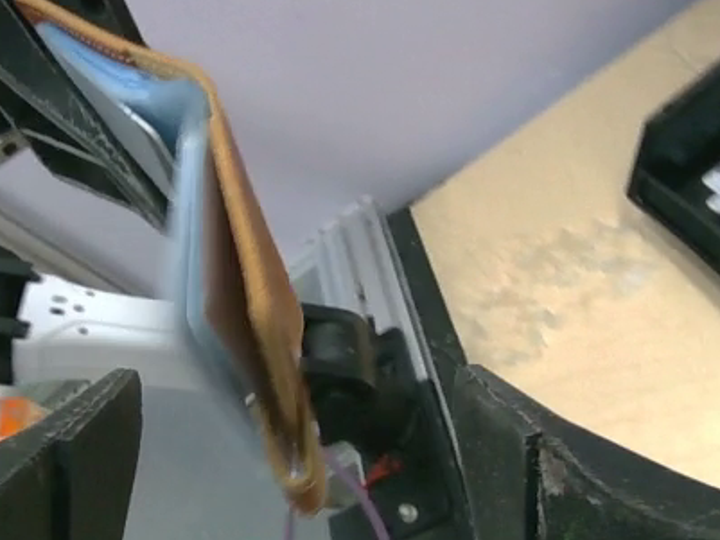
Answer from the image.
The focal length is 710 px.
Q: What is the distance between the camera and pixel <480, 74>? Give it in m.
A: 0.727 m
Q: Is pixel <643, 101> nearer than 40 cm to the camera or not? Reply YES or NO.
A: NO
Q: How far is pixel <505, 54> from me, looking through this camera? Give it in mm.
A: 714 mm
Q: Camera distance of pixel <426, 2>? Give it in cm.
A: 66.9 cm
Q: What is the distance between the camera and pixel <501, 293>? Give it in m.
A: 0.637 m
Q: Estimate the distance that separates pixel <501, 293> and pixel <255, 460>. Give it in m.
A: 0.296 m
